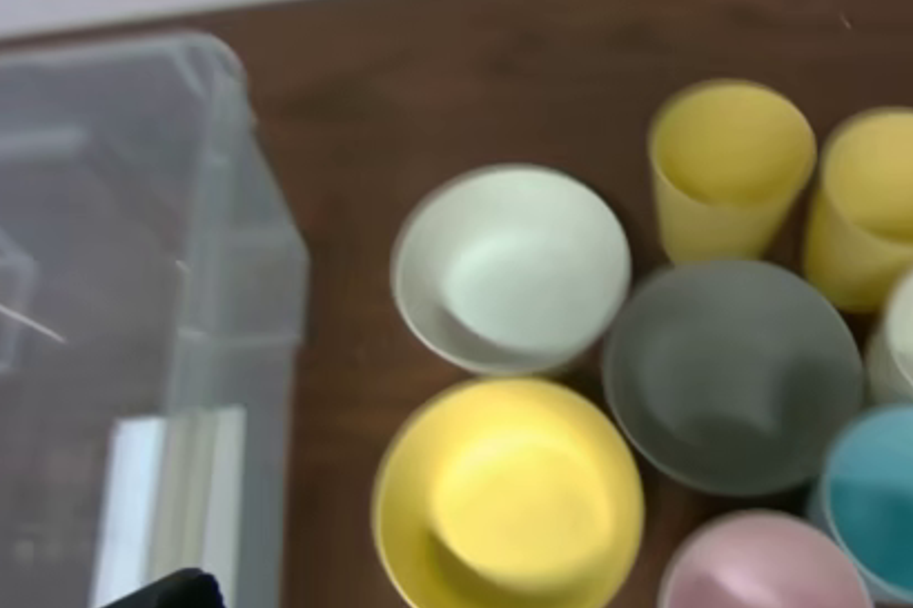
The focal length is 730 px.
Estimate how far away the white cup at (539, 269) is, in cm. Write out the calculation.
True span ~ 12.1 cm
Edge pixels: (393, 269), (629, 269)
Span in pixels = 629 - 393 = 236 px
Distance from the camera = focal length * true span / span in pixels = 730 * 12.1 / 236 = 37.4 cm
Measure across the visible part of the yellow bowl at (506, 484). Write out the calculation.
True span ~ 11.9 cm
Edge pixels: (375, 513), (642, 513)
Span in pixels = 642 - 375 = 267 px
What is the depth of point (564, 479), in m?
0.366
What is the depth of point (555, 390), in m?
0.340
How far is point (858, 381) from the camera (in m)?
0.329
